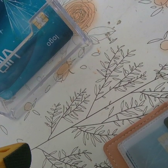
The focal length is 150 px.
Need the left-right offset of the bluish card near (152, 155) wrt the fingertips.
right 3.2 cm
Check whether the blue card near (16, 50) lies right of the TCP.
nope
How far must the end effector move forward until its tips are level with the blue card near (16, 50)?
~5.2 cm
